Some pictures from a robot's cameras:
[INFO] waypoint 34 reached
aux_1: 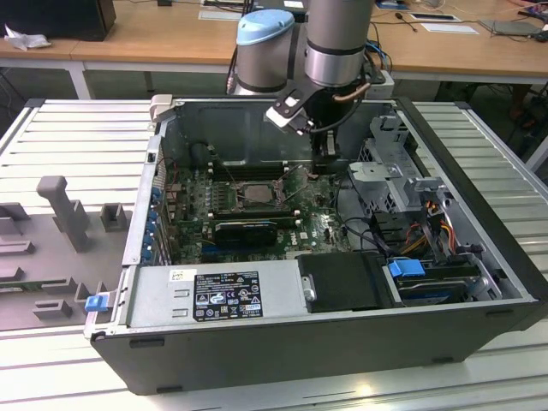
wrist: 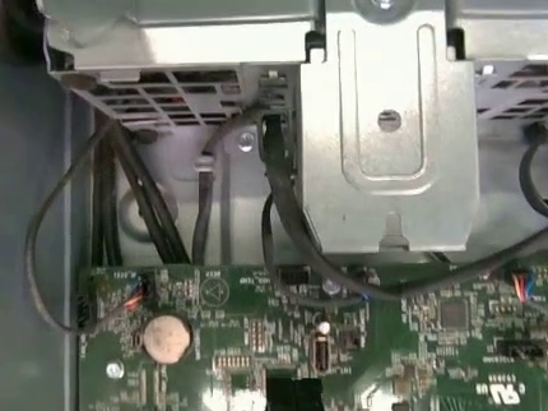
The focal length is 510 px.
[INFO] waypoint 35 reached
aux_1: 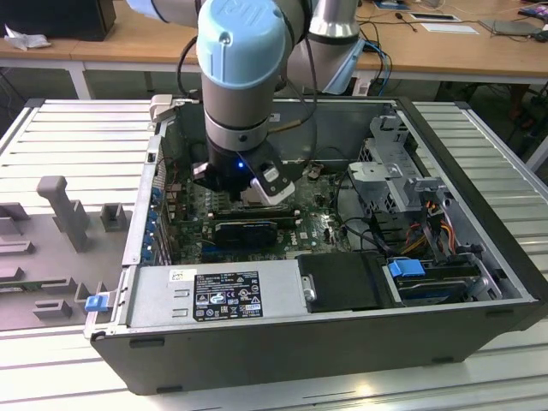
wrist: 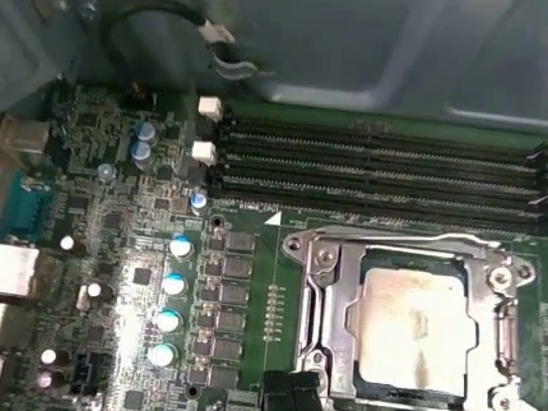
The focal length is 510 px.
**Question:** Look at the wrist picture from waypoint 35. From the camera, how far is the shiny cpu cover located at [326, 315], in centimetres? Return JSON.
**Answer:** {"answer_cm": 19.3}

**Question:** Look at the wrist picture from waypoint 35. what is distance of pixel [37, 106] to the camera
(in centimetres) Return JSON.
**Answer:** {"answer_cm": 20.9}

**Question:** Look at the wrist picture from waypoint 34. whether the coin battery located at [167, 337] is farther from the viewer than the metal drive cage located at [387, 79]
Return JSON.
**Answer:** {"answer": true}

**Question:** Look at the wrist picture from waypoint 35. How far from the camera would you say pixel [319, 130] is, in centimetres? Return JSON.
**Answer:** {"answer_cm": 22.0}

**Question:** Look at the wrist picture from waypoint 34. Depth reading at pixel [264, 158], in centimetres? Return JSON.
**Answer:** {"answer_cm": 15.6}

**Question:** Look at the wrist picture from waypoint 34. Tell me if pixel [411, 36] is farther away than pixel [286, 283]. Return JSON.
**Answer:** {"answer": false}

